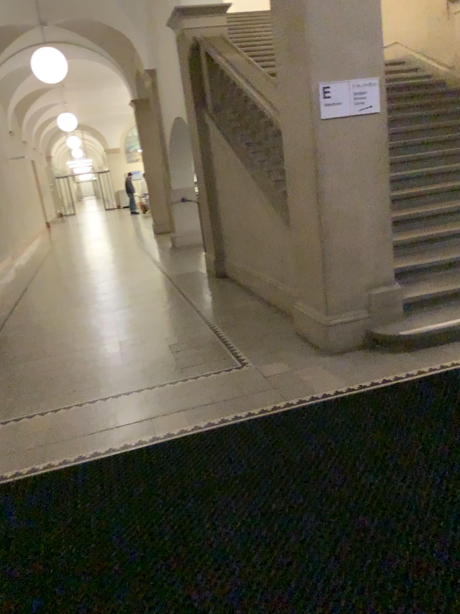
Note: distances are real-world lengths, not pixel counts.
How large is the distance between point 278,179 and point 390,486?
3.07 meters

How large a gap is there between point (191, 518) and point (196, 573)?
0.31 meters

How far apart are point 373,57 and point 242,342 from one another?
7.44 feet

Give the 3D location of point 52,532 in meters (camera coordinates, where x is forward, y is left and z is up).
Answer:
(2.16, 0.75, -0.99)

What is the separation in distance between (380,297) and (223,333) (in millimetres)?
1417

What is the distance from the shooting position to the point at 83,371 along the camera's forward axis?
3.99m

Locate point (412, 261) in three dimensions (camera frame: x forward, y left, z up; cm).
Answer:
(418, -151, 32)

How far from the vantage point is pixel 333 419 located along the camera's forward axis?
2768 millimetres

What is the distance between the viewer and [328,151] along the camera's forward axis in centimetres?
334

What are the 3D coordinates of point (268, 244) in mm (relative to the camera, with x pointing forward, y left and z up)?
(4934, -383, 540)

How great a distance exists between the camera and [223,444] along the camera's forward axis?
2666 millimetres

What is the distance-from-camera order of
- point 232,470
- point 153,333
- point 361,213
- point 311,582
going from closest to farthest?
point 311,582 → point 232,470 → point 361,213 → point 153,333

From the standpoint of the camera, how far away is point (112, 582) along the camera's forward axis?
1835mm

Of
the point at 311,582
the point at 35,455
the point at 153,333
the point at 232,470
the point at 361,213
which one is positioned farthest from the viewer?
the point at 153,333

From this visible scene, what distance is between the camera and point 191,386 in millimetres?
3447

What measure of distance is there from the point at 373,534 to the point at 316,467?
494 millimetres

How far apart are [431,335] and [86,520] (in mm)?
2592

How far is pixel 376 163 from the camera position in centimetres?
346

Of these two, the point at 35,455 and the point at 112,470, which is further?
the point at 35,455

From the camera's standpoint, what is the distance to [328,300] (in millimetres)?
3590

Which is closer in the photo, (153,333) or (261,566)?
(261,566)

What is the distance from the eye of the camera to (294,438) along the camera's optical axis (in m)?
2.63

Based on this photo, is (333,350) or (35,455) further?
(333,350)
